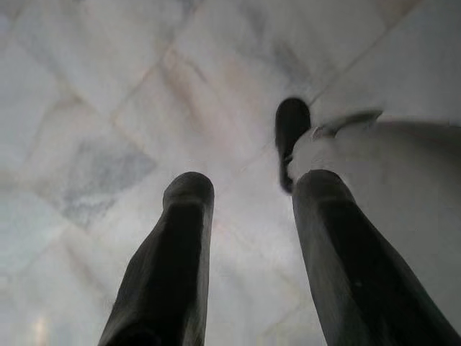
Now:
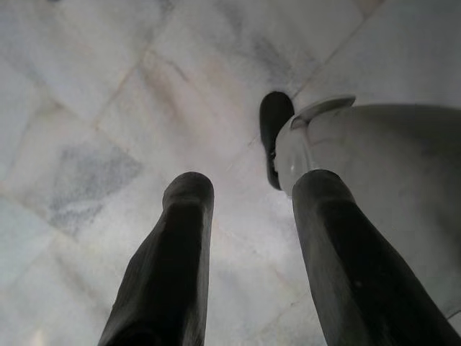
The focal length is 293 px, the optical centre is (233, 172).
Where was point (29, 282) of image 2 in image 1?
[39, 270]
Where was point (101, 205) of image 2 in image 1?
[113, 200]
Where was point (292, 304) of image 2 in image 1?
[296, 308]
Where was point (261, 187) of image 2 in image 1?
[272, 190]
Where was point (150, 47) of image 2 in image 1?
[171, 47]
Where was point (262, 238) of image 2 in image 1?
[271, 241]
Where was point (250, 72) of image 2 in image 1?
[268, 76]
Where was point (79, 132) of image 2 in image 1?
[96, 127]
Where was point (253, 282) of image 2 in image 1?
[259, 285]
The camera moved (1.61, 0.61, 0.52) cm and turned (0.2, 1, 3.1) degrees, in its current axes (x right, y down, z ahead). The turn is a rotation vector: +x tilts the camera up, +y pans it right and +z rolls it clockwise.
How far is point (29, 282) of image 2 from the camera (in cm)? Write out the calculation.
In image 1: (39, 270)
Lens distortion: small
Without the rotation = (39, 270) rotated by (-0.2, -1, -3.1) degrees = (37, 283)
Shift in x = 37 − 29 = 8 px, too small to triangulate
Depth ≈ 67.9 cm
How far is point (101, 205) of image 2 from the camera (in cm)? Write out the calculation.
In image 1: (113, 200)
Lens distortion: small
Without the rotation = (113, 200) rotated by (-0.2, -1, -3.1) degrees = (109, 208)
Shift in x = 109 − 101 = 8 px, too small to triangulate
Depth ≈ 63.0 cm
